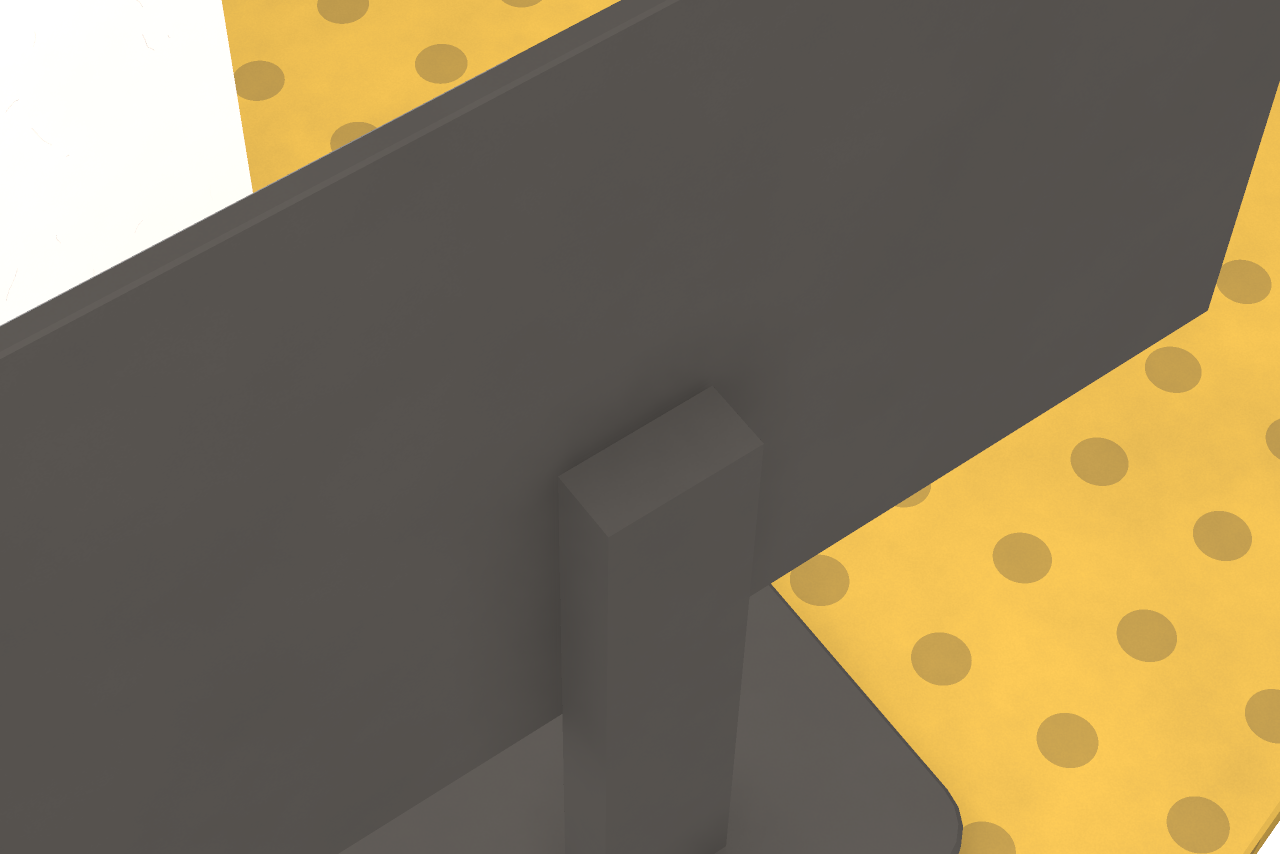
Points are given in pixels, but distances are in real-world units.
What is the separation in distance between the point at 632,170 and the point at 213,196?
37.8 cm

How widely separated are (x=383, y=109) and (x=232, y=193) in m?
0.191

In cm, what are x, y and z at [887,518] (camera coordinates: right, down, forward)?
(10.0, 3.7, 111.4)

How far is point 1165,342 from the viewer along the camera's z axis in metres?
1.165

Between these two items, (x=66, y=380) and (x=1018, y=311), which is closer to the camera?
(x=66, y=380)

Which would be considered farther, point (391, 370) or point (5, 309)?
point (5, 309)

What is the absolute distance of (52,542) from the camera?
0.661m

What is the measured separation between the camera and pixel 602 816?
932 mm

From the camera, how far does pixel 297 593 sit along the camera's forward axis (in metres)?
0.750

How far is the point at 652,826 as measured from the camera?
96.1 cm

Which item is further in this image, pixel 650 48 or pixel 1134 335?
pixel 1134 335

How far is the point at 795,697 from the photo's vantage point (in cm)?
105.7

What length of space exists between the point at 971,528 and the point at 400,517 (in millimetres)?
409

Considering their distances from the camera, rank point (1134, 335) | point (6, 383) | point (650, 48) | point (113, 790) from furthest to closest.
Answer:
1. point (1134, 335)
2. point (113, 790)
3. point (650, 48)
4. point (6, 383)

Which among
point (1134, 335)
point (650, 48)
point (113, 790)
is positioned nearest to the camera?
point (650, 48)

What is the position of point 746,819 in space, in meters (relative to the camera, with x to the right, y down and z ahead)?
(0.040, 0.146, 1.028)

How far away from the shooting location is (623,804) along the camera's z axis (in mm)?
930

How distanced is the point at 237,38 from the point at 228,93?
0.252 m

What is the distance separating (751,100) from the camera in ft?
2.336

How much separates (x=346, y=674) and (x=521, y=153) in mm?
202

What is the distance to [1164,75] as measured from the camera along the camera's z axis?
2.786ft

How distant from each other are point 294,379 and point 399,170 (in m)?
0.066

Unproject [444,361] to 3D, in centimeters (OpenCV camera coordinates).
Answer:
(-5.0, -1.7, 71.1)
